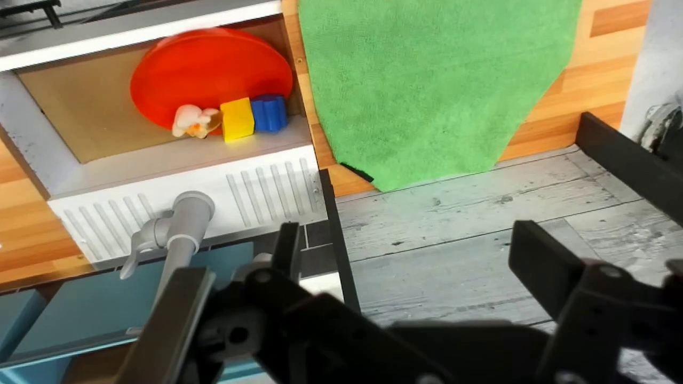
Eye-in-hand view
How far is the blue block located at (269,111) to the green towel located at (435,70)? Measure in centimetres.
Roughly 21.1 centimetres.
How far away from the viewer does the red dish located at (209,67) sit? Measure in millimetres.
Roughly 459 millimetres.
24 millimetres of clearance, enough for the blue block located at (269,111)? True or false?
False.
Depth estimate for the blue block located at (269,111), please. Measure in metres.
Roughly 0.501 metres.
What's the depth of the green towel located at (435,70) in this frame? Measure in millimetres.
Roughly 463 millimetres.
